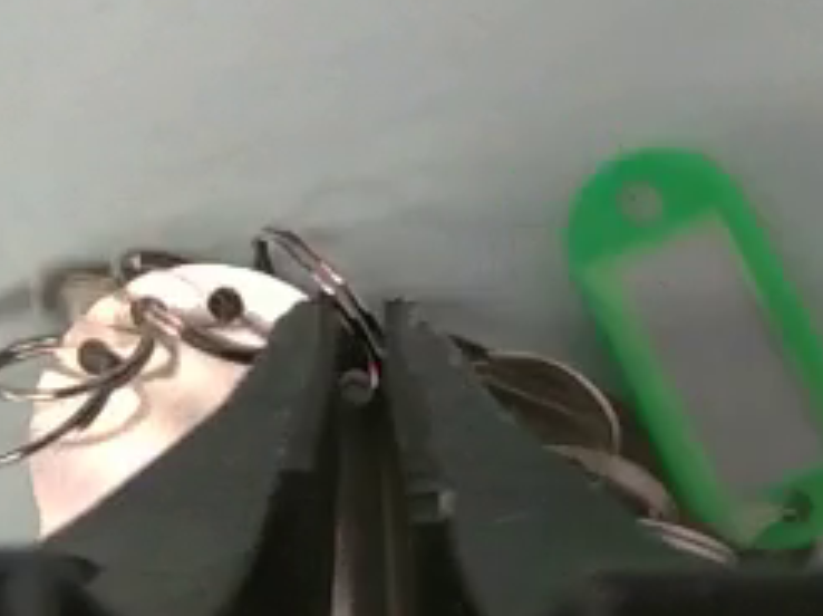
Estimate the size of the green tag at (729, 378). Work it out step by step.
Physical size ≈ 5.1 cm
Edge pixels: (619, 158), (812, 544)
Size in the image = √((812 − 619)² + (544 − 158)²) = 432 px
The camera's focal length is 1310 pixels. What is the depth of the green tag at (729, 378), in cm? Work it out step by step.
Depth = focal length × physical size ÷ size in the image = 1310 × 5.1 ÷ 432 = 15.5 cm
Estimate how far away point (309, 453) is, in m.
0.107
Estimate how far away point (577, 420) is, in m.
0.154
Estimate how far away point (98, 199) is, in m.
0.167
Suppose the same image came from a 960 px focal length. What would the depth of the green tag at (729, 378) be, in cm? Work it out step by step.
Depth = focal length × physical size ÷ size in the image = 960 × 5.1 ÷ 432 = 11.3 cm
